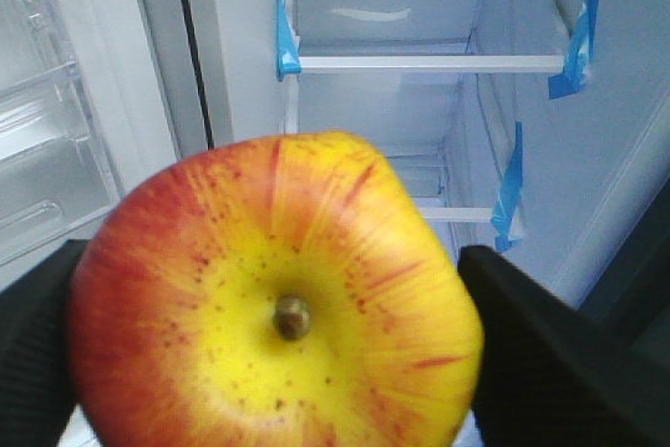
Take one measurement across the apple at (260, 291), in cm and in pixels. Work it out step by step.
Physical size ≈ 6.0 cm
Endpoints: (71, 291), (466, 291)
Size in the image = 466 - 71 = 395 px
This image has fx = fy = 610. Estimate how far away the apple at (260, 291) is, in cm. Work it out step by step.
Distance = focal length * physical size / size in the image = 610 * 6.0 / 395 = 9.3 cm
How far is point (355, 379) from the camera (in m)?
0.089
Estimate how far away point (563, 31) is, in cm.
62.0
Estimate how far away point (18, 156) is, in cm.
29.2
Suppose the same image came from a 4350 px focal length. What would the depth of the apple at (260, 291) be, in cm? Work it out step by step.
Distance = focal length * physical size / size in the image = 4350 * 6.0 / 395 = 66.1 cm
